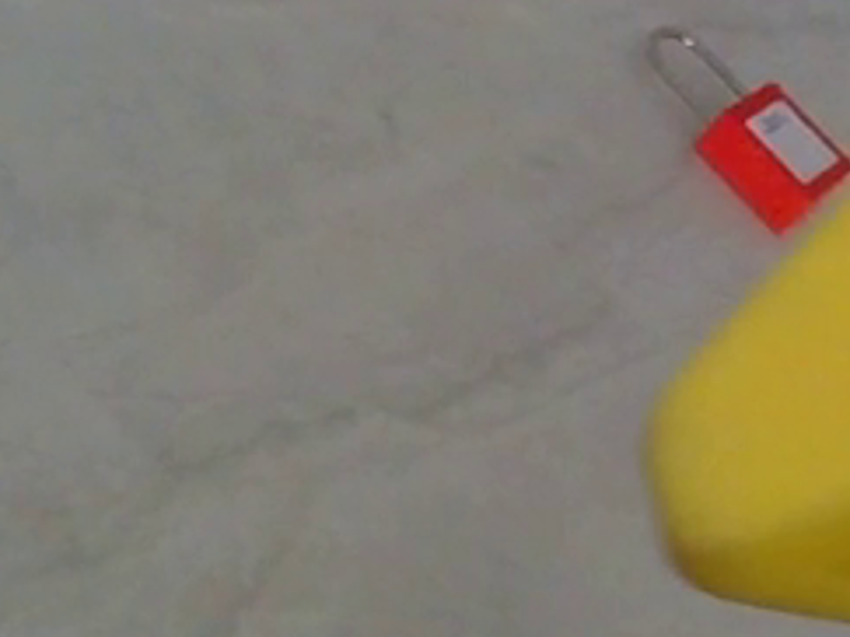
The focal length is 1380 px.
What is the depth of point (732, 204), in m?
0.487
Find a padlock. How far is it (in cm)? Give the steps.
Pixel: (760, 138)
Opposite edges: (700, 153), (767, 86)
Span in pixels = √((767 - 700)² + (153 - 86)²) = 95 px
Real span ≈ 3.5 cm
Depth = focal length × real span / span in pixels = 1380 × 3.5 / 95 = 50.8 cm
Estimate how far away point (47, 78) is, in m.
0.369
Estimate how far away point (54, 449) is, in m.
0.311
